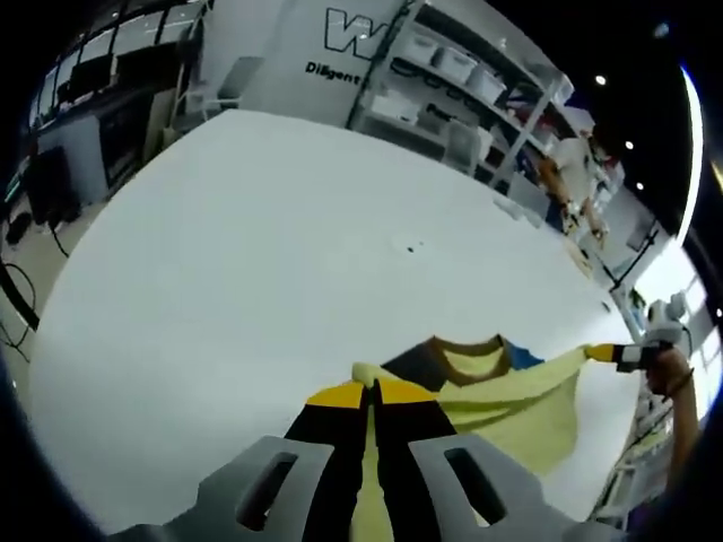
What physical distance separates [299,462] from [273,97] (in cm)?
250.6

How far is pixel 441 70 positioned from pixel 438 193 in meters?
1.583

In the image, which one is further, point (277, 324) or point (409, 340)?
point (409, 340)

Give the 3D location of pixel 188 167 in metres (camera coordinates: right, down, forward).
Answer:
(-0.307, -0.177, 0.299)

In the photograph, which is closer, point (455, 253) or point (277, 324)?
point (277, 324)

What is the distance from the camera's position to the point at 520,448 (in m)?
0.158

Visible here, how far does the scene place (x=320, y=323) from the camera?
0.218 metres

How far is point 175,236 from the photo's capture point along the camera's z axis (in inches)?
8.29

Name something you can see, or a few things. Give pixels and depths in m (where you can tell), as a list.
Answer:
- white table (249,248): 0.243 m
- person (576,169)
- pale yellow garment (508,407): 0.194 m
- brown collar (469,359): 0.245 m

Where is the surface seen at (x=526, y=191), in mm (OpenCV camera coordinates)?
(890, -440, 1065)

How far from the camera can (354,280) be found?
10.64 inches

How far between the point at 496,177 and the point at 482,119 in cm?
83.4

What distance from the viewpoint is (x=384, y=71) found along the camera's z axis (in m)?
1.283

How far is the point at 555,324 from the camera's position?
15.26 inches

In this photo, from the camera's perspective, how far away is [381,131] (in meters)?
2.067

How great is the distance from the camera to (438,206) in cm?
51.9

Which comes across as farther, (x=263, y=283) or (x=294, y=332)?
(x=263, y=283)

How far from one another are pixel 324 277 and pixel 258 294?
0.075 meters
